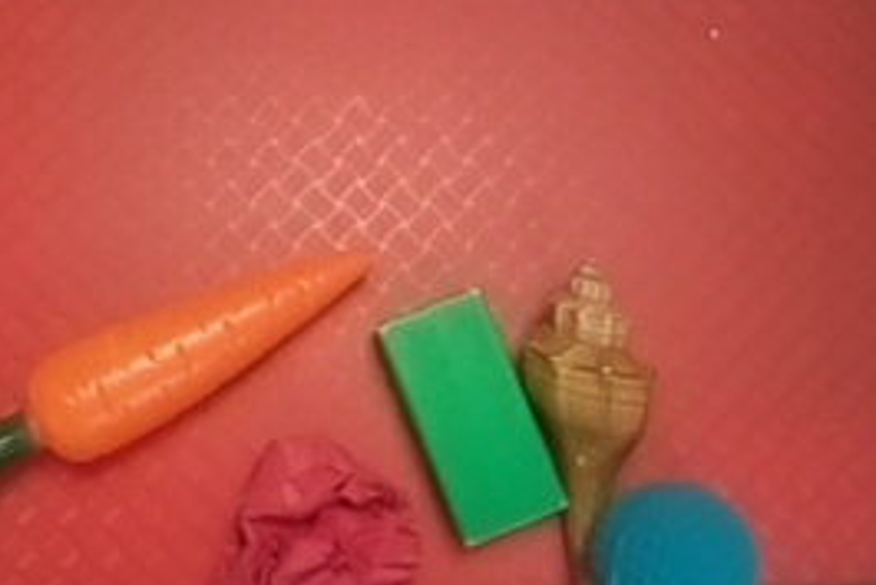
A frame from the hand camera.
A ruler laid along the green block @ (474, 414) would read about 6.2 centimetres.
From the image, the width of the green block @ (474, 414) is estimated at 3.1 centimetres.
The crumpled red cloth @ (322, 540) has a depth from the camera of 26.7 centimetres.
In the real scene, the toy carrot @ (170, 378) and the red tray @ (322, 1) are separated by 11.4 centimetres, point to point.
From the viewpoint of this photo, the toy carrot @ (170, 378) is 28.0 centimetres away.
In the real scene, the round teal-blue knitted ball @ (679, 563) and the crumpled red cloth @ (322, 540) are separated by 9.1 centimetres, point to point.
